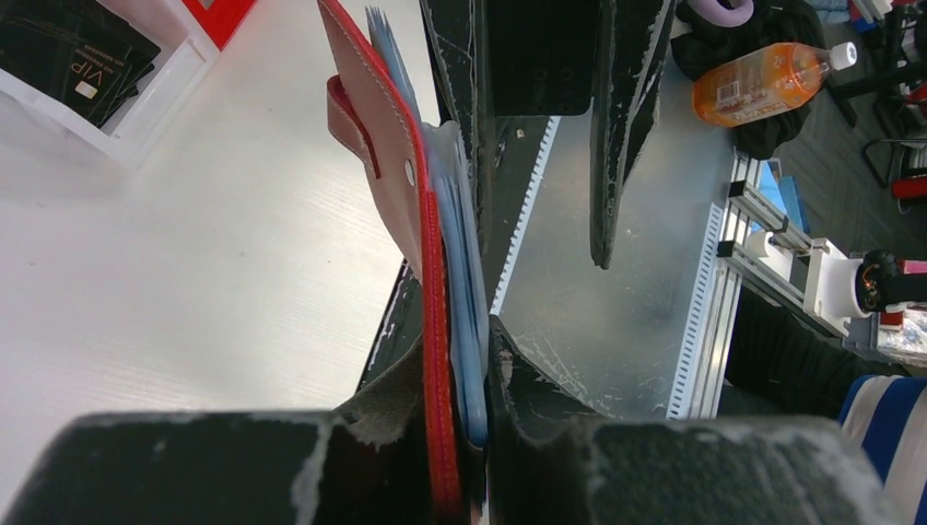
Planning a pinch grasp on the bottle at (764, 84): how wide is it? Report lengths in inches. about 3.8 in
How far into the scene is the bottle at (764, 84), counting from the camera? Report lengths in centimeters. about 66.4 cm
